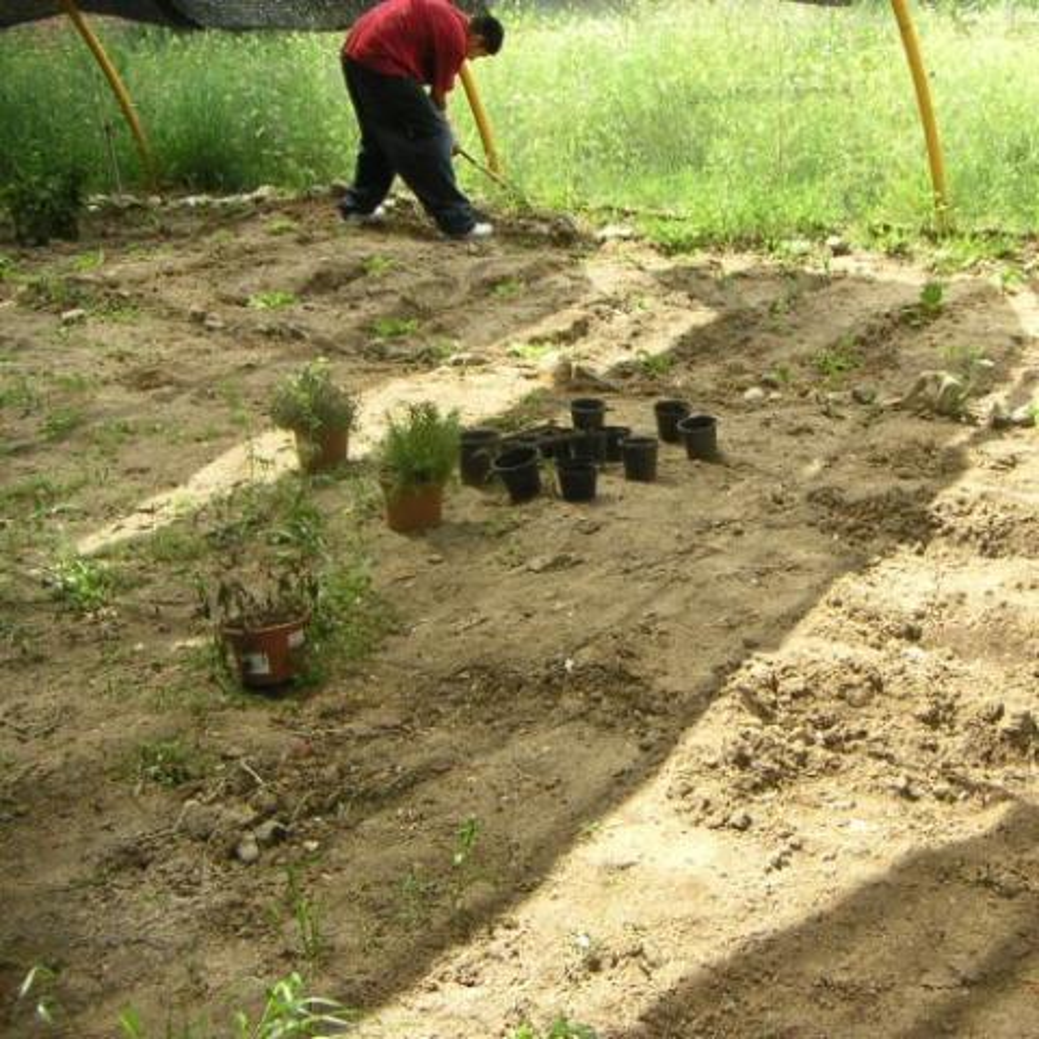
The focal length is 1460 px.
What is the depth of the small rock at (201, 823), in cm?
372.5
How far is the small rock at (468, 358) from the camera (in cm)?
716.4
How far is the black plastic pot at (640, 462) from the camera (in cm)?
559.2
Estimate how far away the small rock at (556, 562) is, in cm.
496.5
